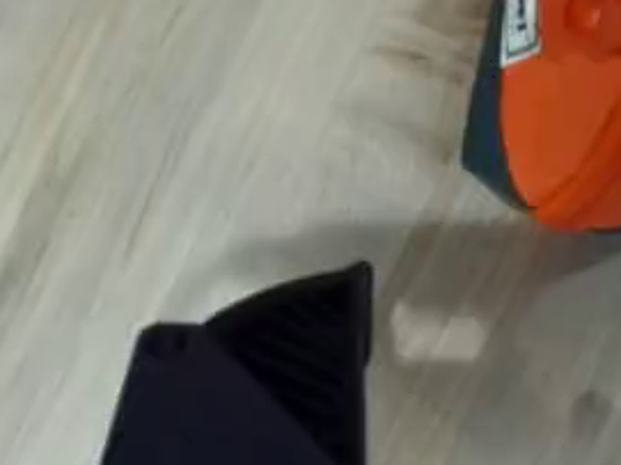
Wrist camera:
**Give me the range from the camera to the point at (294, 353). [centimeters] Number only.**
16.3

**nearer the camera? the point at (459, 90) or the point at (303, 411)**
point at (303, 411)

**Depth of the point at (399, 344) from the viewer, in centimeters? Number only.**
30.0

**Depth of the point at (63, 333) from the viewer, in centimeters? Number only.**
32.4

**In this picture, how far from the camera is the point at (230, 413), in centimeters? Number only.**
14.1

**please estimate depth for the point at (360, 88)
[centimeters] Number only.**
31.1

